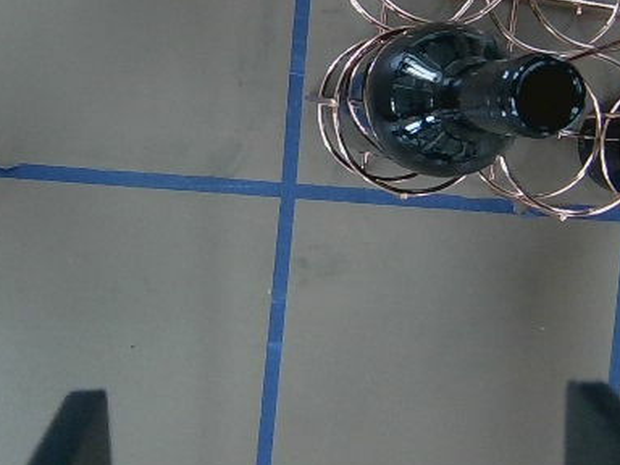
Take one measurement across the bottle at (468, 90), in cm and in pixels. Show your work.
Actual size ~ 6.5 cm
Endpoints: (439, 175), (487, 36)
Size in pixels = sqrt((487 - 439)**2 + (175 - 36)**2) = 147 px
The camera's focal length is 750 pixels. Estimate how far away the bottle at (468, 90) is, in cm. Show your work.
Depth = focal length * actual size / size in pixels = 750 * 6.5 / 147 = 33.2 cm
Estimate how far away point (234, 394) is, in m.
0.498
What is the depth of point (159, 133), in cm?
48.7
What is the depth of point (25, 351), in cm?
48.6
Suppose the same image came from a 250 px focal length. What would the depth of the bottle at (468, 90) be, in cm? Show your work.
Depth = focal length * actual size / size in pixels = 250 * 6.5 / 147 = 11.1 cm
